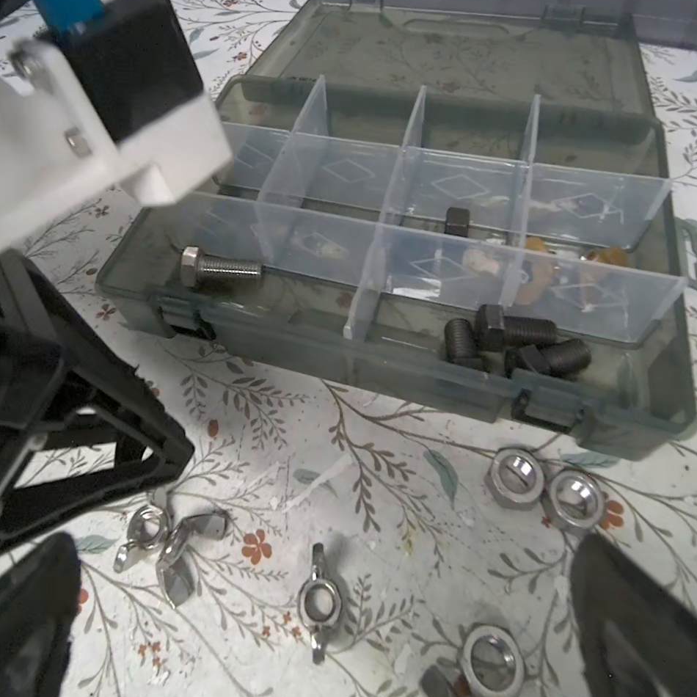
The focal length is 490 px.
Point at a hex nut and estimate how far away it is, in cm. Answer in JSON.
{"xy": [491, 664], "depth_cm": 19.4}
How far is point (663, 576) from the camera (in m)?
0.21
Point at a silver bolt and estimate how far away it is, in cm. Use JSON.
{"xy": [221, 268], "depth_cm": 31.2}
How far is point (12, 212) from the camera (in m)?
0.11
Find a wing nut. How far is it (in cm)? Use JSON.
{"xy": [323, 599], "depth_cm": 21.8}
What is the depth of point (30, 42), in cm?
11.9
